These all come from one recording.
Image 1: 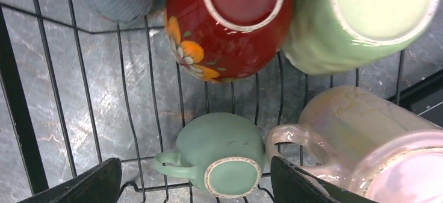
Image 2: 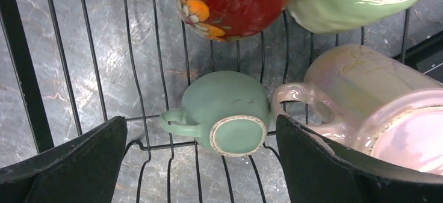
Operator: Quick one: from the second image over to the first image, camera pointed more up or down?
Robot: up
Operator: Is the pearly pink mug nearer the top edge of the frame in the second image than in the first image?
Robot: yes
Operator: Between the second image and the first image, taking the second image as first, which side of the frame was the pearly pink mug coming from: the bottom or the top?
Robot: the top
